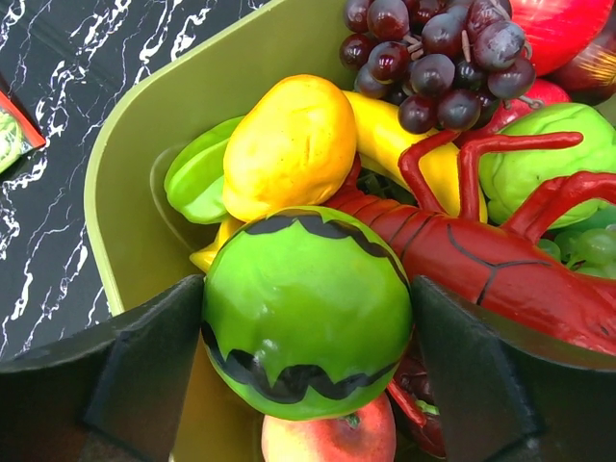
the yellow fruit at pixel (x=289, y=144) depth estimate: 185 mm.
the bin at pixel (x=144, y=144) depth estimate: 230 mm.
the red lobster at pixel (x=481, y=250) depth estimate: 149 mm.
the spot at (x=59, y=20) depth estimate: 460 mm.
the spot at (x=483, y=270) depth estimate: 145 mm.
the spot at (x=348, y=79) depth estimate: 260 mm.
